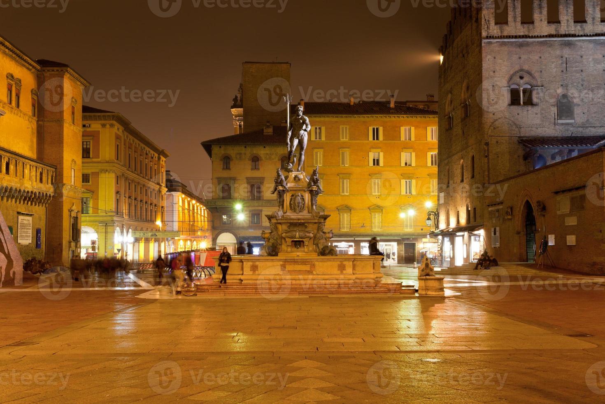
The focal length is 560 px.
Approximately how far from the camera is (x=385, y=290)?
1844cm

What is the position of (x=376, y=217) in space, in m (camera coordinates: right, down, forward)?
(7.43, 1.55, 56.25)

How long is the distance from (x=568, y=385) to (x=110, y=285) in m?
22.1

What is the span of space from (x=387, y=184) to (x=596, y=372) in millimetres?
50008

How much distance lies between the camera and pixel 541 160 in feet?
123

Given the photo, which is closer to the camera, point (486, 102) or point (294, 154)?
point (294, 154)

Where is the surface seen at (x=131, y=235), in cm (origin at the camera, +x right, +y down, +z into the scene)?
(-1863, 366, 6106)

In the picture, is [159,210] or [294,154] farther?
[159,210]

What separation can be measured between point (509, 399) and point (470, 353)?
2.52 m

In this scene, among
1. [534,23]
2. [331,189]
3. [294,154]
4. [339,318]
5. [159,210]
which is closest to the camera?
[339,318]

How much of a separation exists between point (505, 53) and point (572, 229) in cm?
1602

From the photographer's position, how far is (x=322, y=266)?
19.8 metres

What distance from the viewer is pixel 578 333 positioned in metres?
10.4

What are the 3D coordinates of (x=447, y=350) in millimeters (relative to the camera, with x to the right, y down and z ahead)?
(2287, 2326, 8789)

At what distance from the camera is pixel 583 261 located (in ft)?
86.0

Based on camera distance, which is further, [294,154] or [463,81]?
[463,81]

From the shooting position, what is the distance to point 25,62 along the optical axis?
42594mm

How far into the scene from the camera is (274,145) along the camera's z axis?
58.3 meters

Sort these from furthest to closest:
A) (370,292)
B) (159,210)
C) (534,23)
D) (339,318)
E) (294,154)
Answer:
(159,210) > (534,23) > (294,154) > (370,292) > (339,318)

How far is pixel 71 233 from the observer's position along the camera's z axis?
4603 cm

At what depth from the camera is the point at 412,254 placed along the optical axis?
55719 mm

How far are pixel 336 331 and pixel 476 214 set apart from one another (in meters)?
31.4

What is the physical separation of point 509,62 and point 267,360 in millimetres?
35262
